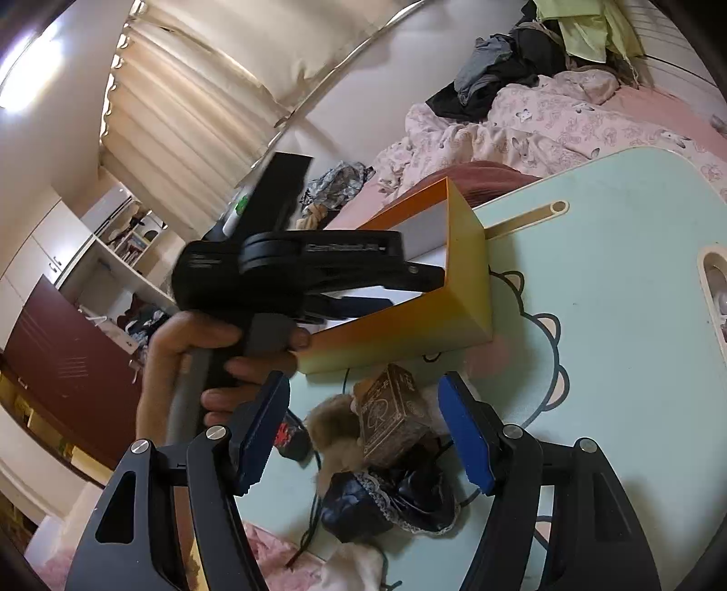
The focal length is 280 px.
Prompt: Please tell me the depth of point (296, 443) as seen from the camera. Use cm. No need to be exact. Leave out the unit.
Response: 24

Prompt: What's the z-distance of point (447, 386) from the camera in cm? No need to be exact. Leave out the unit.
Response: 10

Prompt: Identify whichever of point (578, 398) and point (282, 496) lies farther from the camera.
Response: point (282, 496)

Prompt: Please compute the straight-line distance between point (447, 386) and point (282, 496). Use cm. No need to be exact. Leave out the unit.
Response: 23

